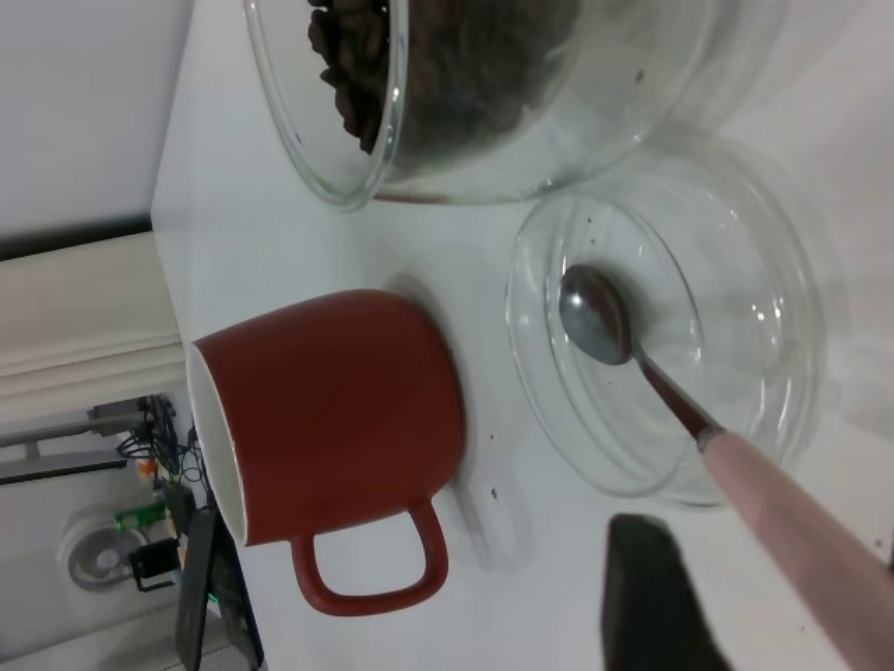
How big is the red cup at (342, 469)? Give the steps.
Actual span: about 12.1 cm
Endpoints: (301, 303), (379, 612)
Span in pixels = sqrt((379 - 301)^2 + (612 - 303)^2) = 319 px
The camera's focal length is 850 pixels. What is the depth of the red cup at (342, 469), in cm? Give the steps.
Distance = focal length * actual span / span in pixels = 850 * 12.1 / 319 = 32.2 cm
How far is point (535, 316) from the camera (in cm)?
26.9
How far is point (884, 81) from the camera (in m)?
0.150
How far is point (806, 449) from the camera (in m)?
0.185
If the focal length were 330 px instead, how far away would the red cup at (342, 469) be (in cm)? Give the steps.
Distance = focal length * actual span / span in pixels = 330 * 12.1 / 319 = 12.5 cm
